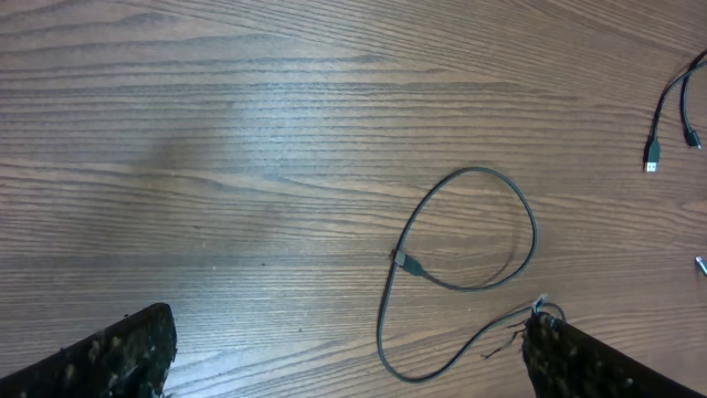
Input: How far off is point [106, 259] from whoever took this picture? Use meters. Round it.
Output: Around 0.29 m.
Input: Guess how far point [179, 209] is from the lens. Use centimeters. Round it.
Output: Around 30 cm.
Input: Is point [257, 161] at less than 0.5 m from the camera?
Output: Yep.
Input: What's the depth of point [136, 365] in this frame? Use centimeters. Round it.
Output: Around 8 cm.
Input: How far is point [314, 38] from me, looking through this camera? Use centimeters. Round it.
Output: Around 32 cm.
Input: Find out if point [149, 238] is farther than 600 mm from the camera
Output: Nope.
